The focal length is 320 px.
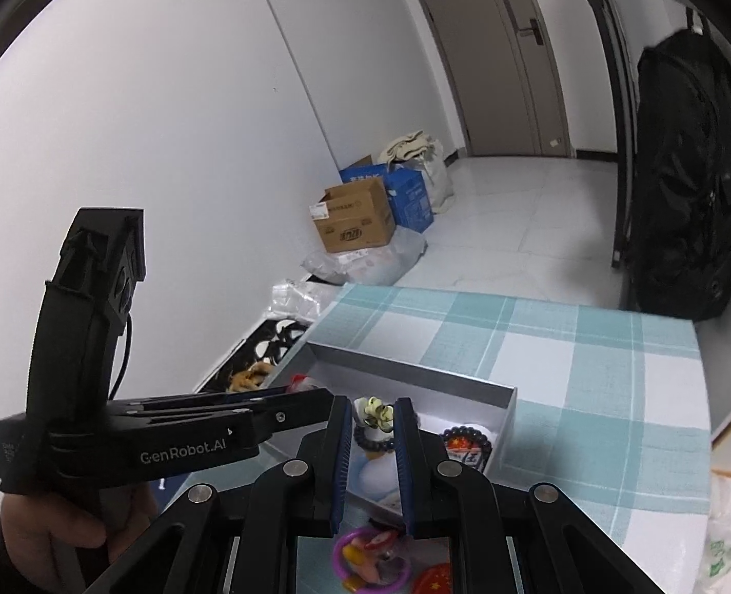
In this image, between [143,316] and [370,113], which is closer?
[143,316]

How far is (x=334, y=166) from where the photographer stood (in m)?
1.335

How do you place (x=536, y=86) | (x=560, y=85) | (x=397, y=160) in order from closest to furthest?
(x=397, y=160) → (x=560, y=85) → (x=536, y=86)

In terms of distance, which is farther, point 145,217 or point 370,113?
point 370,113

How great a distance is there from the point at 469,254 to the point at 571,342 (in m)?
1.002

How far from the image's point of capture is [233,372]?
0.989 meters

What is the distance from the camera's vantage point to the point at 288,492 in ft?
0.205

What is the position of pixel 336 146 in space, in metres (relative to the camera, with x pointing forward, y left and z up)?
(1.322, 0.134, 0.684)

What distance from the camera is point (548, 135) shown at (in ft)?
5.955

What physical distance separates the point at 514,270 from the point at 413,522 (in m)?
1.117

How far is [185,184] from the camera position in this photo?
0.846 metres

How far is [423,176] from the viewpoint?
4.599 ft

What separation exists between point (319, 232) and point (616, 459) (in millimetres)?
1179

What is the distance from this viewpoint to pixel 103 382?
89 mm

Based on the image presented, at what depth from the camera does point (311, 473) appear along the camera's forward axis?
0.071 m

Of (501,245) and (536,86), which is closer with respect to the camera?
(501,245)

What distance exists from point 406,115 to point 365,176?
0.793 m

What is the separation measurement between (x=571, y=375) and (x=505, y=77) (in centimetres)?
237.6

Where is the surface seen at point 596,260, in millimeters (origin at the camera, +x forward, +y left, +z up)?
(920, -831, 153)

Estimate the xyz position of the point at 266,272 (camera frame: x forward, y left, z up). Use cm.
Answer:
(114.1, 36.8, 9.5)

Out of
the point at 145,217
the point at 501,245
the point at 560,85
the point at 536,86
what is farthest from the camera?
the point at 536,86

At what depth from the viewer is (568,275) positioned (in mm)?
919

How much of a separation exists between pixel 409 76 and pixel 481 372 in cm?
210.4
